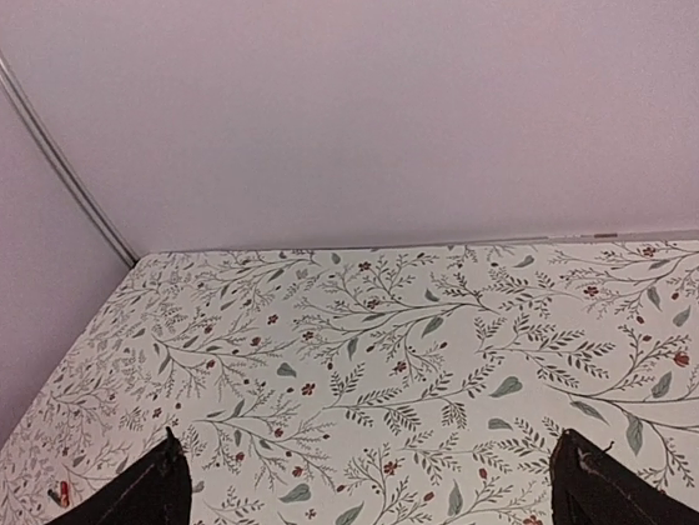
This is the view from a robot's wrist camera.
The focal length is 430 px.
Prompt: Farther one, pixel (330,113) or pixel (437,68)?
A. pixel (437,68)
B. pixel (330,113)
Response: B.

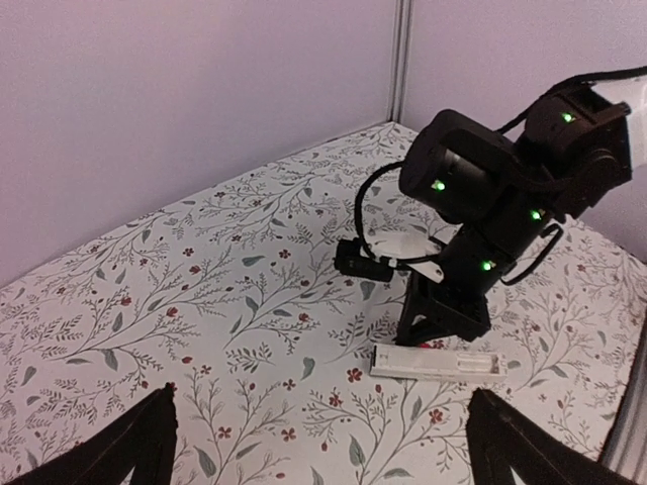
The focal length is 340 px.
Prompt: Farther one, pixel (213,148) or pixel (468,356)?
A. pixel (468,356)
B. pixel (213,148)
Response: B.

